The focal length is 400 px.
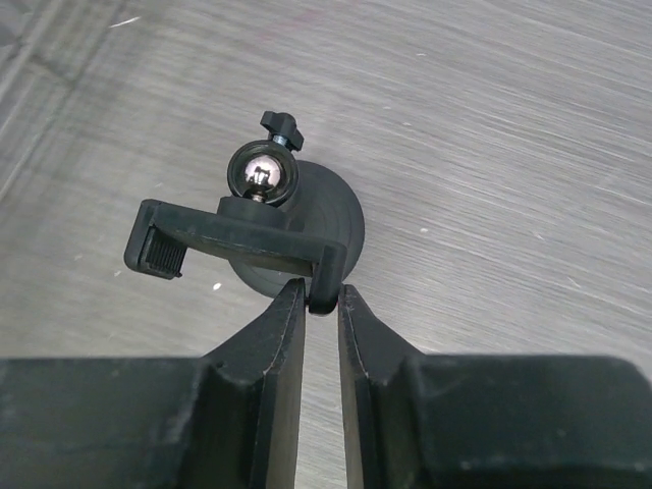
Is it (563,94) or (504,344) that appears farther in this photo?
(563,94)

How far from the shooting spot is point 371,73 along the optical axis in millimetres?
338

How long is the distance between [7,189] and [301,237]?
1.039 ft

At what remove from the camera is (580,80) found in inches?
13.47

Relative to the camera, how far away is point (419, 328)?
318mm

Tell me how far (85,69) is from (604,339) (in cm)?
48.4

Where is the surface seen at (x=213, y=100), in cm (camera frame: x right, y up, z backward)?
(-9.5, 12.0, -33.2)

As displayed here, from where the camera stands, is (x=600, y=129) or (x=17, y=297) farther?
(x=600, y=129)

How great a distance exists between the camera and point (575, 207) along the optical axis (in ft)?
1.086

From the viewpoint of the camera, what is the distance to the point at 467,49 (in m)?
0.342

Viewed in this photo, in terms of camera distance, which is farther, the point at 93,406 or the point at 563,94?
the point at 563,94

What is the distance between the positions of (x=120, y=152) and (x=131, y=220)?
0.190ft

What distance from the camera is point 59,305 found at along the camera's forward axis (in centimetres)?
31.2

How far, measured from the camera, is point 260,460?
0.207 feet

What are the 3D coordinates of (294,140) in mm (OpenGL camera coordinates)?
(-13, 41, -158)

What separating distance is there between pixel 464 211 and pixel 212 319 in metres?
0.221

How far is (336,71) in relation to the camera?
13.27 inches

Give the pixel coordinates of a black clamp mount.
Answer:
(234, 236)
